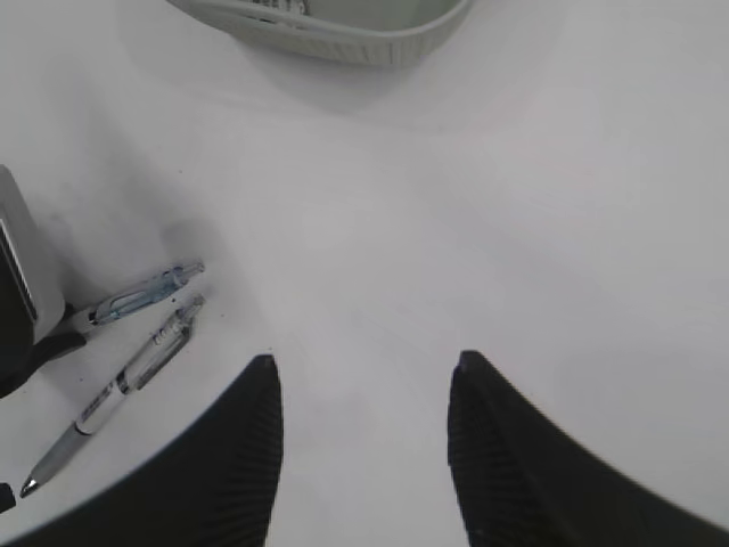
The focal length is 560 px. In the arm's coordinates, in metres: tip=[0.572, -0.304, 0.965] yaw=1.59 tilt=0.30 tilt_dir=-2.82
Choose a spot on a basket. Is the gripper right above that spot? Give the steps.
Basket: pixel (383, 33)
Where the gripper would land: (385, 253)
Error right in the image: about 0.001 m
Error up in the image: about 0.091 m
Image right, in the arm's axes = (cos(yaw), sin(yaw)) = (cos(1.59), sin(1.59)) = (-0.019, 1.000)
Image up, in the arm's axes = (-sin(yaw), cos(yaw)) = (-1.000, -0.019)
Move = error right * image right + error up * image up = 0.001 * (-0.019, 1.000) + 0.091 * (-1.000, -0.019) = (-0.091, -0.001) m
New position = tip + move = (0.572, -0.304) + (-0.091, -0.001) = (0.481, -0.305) m
Distance to move = sqrt((-0.091)^2 + (-0.001)^2) = 0.091 m
Lined up (within 0.02 m)? 0.091 >= 0.02, so no
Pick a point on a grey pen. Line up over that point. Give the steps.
Grey pen: pixel (171, 339)
Where the gripper would land: (385, 253)
Error right in the image: about -0.114 m
Error up in the image: about -0.046 m
Image right, in the arm's axes = (cos(yaw), sin(yaw)) = (cos(1.59), sin(1.59)) = (-0.019, 1.000)
Image up, in the arm's axes = (-sin(yaw), cos(yaw)) = (-1.000, -0.019)
Move = error right * image right + error up * image up = -0.114 * (-0.019, 1.000) + (-0.046) * (-1.000, -0.019) = (0.048, -0.113) m
New position = tip + move = (0.572, -0.304) + (0.048, -0.113) = (0.620, -0.417) m
Distance to move = sqrt(0.048^2 + (-0.113)^2) = 0.123 m
Already lined up (within 0.02 m)? 0.123 >= 0.02, so no
